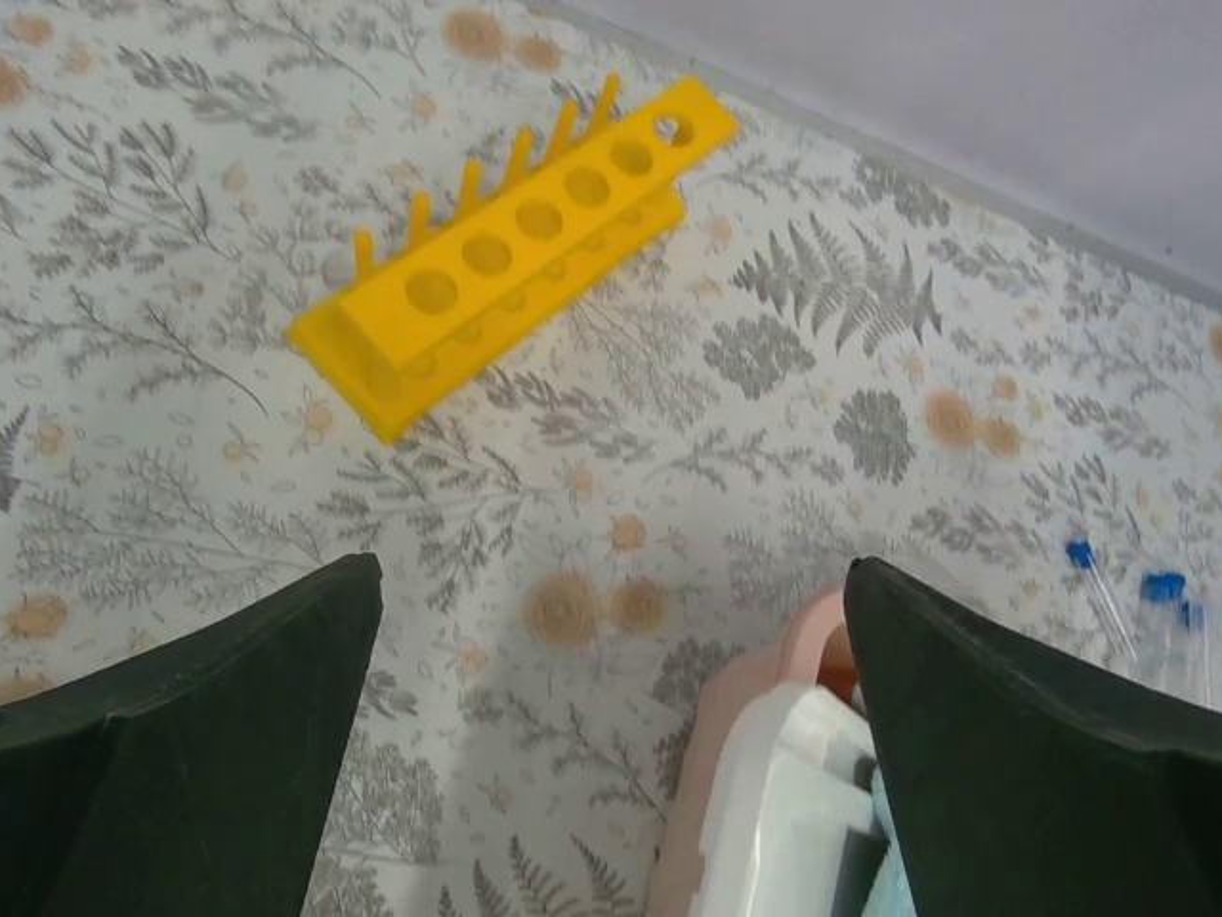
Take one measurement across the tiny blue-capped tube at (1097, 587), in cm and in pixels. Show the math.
Actual size ~ 8.6 cm
Edges: (1075, 541), (1133, 661)
Size in the image = sqrt((1133 - 1075)**2 + (661 - 541)**2) = 133 px
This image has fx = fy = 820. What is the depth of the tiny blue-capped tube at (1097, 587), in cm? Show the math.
Depth = focal length * actual size / size in the image = 820 * 8.6 / 133 = 53.0 cm
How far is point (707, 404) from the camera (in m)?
0.484
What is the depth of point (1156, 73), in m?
0.505
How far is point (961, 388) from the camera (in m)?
0.547
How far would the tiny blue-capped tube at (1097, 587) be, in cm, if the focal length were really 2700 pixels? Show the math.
Depth = focal length * actual size / size in the image = 2700 * 8.6 / 133 = 174.6 cm
